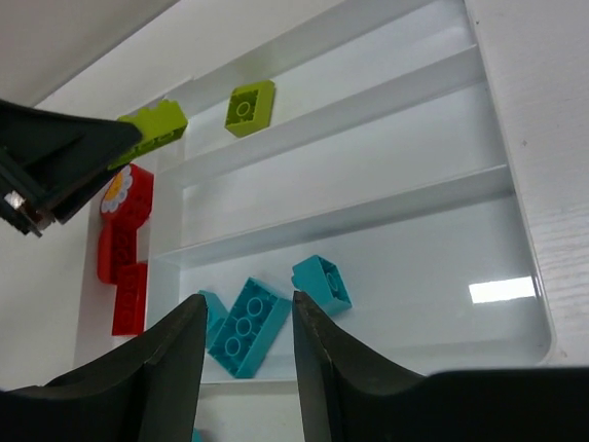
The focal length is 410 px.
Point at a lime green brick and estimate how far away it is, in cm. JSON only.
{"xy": [251, 102], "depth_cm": 34.5}
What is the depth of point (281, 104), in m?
0.347
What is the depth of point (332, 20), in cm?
30.6
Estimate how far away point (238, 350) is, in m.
0.278
